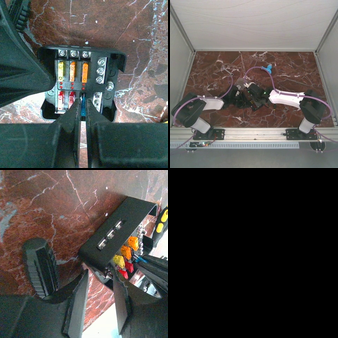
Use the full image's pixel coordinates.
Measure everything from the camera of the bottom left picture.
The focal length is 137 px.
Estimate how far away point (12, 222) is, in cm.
7.5
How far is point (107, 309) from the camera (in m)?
0.280
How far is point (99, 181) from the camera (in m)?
0.108
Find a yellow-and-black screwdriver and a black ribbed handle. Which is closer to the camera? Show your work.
Yellow-and-black screwdriver: at (164, 220), depth ≈ 24.3 cm
Black ribbed handle: at (41, 267), depth ≈ 8.5 cm
Compare the depths: 8.5 < 24.3
Closer: black ribbed handle
